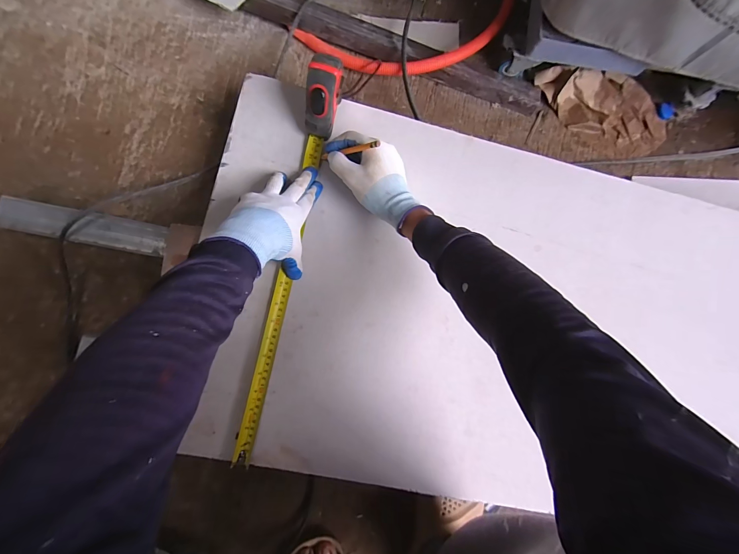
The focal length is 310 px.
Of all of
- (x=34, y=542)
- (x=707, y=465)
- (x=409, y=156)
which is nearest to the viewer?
(x=34, y=542)

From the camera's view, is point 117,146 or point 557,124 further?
point 557,124

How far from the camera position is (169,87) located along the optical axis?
0.57 meters

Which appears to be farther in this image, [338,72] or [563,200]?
[563,200]

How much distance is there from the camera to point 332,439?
1.485 ft

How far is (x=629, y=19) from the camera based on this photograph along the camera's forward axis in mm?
465

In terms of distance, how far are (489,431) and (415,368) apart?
0.452 ft

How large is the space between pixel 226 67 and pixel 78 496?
676 millimetres

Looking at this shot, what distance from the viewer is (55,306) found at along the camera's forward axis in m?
0.52

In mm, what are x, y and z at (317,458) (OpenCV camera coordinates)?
(-75, 259, 448)

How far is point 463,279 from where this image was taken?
0.34 m

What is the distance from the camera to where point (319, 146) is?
1.607 feet

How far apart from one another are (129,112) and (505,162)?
0.66 m

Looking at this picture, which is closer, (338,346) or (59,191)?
(338,346)

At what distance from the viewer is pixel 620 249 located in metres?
0.51

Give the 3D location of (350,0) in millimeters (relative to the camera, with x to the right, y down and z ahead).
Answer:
(-39, -551, 626)

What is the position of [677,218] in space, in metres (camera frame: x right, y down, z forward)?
(0.520, -0.099, 0.531)

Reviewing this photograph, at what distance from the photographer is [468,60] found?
2.022 ft

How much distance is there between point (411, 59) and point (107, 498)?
696 mm

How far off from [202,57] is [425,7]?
1.465 ft

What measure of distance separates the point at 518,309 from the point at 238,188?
16.86 inches

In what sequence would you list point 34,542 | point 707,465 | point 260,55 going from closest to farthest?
point 34,542
point 707,465
point 260,55

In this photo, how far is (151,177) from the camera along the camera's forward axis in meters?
0.55
